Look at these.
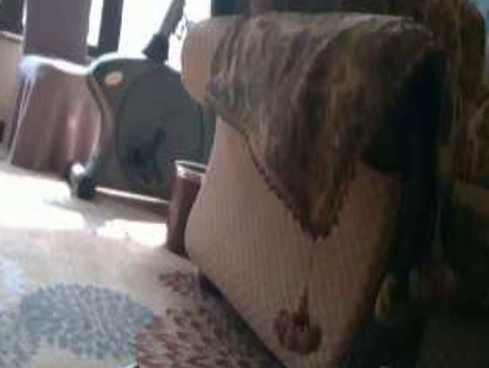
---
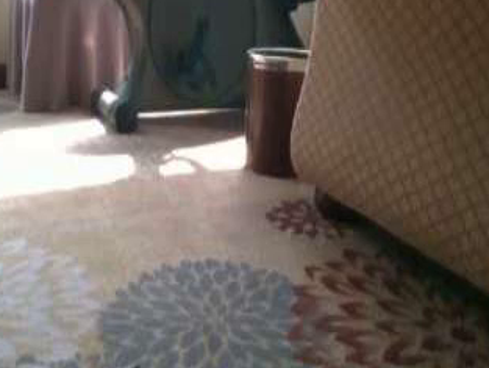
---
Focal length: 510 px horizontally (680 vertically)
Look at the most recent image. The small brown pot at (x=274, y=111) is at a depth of 1.4 m.
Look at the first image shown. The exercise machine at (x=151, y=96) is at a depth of 2.5 m.
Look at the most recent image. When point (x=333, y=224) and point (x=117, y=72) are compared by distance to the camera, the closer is point (x=333, y=224).
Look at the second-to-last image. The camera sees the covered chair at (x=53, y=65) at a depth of 2.6 m.
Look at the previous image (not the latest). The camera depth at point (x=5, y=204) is 1.9 m.
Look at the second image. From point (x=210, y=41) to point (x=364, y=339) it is 1.4 m.
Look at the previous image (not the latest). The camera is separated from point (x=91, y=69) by 2.4 m.
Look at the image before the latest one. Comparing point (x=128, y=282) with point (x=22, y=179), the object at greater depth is point (x=22, y=179).
